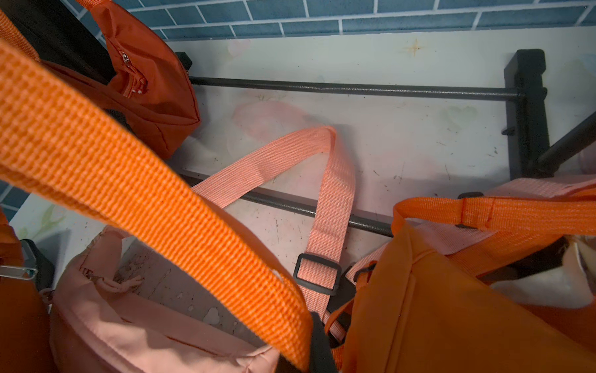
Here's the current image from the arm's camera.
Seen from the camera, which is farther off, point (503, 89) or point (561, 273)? Point (503, 89).
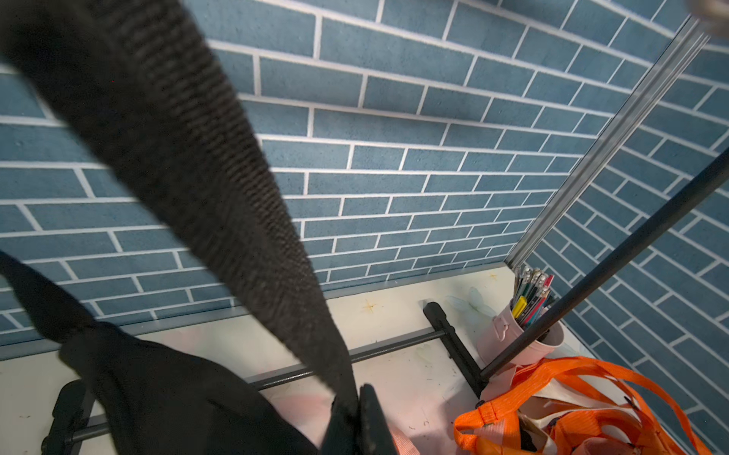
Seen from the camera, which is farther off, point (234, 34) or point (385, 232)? Point (385, 232).
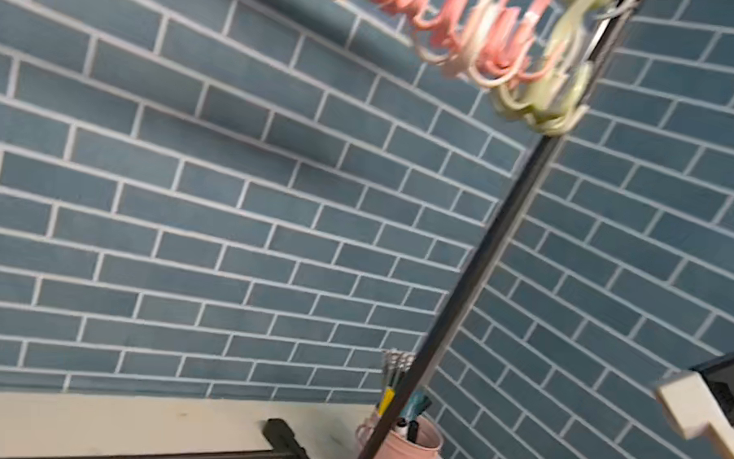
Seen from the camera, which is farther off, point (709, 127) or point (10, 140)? Point (709, 127).
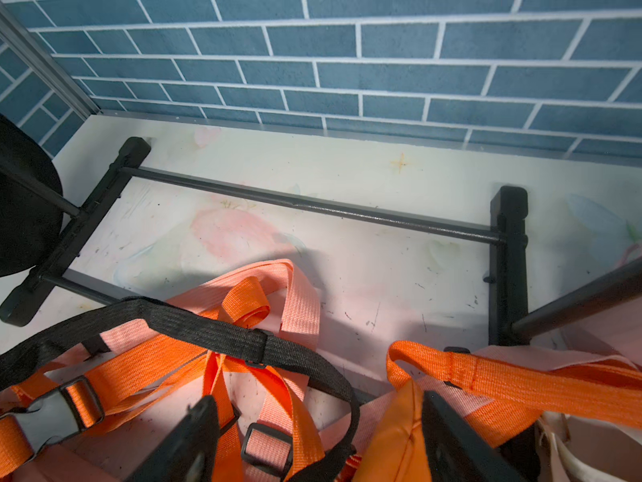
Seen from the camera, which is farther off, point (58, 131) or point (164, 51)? Point (58, 131).
